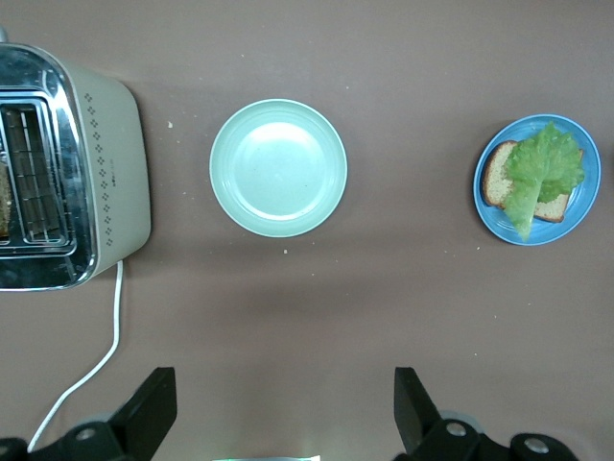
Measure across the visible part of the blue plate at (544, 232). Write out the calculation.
Real span ≈ 20.0 cm
Edge pixels: (536, 114), (536, 244)
Span in pixels = 244 - 114 = 130 px
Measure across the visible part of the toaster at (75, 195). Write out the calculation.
Real span ≈ 23.2 cm
Edge pixels: (75, 65), (75, 285)
Span in pixels = 285 - 65 = 220 px
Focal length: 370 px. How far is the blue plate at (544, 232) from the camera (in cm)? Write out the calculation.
Depth = focal length * real span / span in pixels = 370 * 20.0 / 130 = 56.9 cm
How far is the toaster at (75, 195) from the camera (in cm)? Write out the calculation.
Depth = focal length * real span / span in pixels = 370 * 23.2 / 220 = 39.0 cm
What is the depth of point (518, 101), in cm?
55.9
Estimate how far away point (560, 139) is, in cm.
53.8
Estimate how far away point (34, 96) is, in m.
0.352
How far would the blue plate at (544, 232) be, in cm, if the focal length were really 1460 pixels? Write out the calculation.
Depth = focal length * real span / span in pixels = 1460 * 20.0 / 130 = 224.6 cm
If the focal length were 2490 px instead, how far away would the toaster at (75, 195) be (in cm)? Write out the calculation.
Depth = focal length * real span / span in pixels = 2490 * 23.2 / 220 = 262.6 cm
